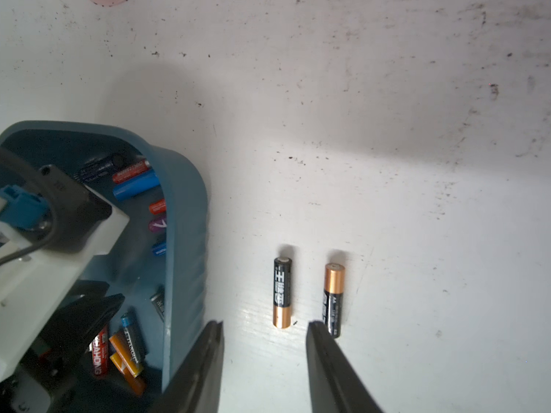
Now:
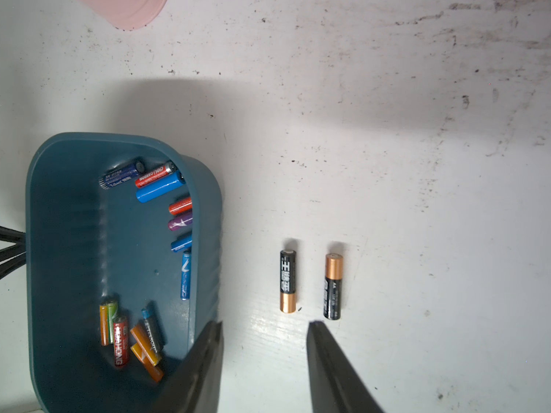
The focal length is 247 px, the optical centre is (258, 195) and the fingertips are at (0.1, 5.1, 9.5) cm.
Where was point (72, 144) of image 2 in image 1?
[38, 133]
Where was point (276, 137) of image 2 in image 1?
[272, 130]
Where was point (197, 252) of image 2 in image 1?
[173, 257]
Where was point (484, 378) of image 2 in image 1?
[501, 407]
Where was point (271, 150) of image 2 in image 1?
[266, 144]
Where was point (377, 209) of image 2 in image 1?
[385, 214]
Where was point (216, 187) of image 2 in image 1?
[201, 184]
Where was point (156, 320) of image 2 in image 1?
[137, 329]
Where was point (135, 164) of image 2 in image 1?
[112, 157]
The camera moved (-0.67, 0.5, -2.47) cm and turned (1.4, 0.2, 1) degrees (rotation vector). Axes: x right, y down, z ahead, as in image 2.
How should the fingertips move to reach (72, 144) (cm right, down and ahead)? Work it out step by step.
Same point in image 1: (38, 133)
Lens distortion: small
Corrected for the turn = (38, 133) rotated by (-1.4, -0.2, -1) degrees = (37, 143)
Disparity in x = 37 - 72 = -35 px
Pixels from centre = 37 - 258 = -221 px
Depth = (focal length × move right - pixels from centre × move ahead) / disparity = (247 × (-0.67) - (-221) × (-2.47)) / (-35) = (-165.49 - 545.87) / (-35) = -711.36 / (-35) = 20.3 cm
Right of the camera ≈ -15.3 cm
Down from the camera ≈ -3.9 cm
From the fingertips = (right, down, depth) - fingertips = (-15.3, -3.9, 20.3) - (0.1, 5.1, 9.5) = (-15.4, -9.0, 10.8) cm
Would the fingertips close on that exact spot? no
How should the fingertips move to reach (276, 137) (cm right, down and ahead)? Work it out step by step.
Same point in image 1: (272, 130)
Lens distortion: small
Corrected for the turn = (272, 130) rotated by (-1.4, -0.2, -1) degrees = (270, 136)
Disparity in x = 270 - 276 = -6 px, too small to triangulate
Depth by eye ≈ 21.1 cm
Right of the camera ≈ 1.5 cm
Down from the camera ≈ -4.6 cm
From the fingertips = (right, down, depth) - fingertips = (1.5, -4.6, 21.1) - (0.1, 5.1, 9.5) = (1.4, -9.7, 11.6) cm
Would the fingertips close on that exact spot? no
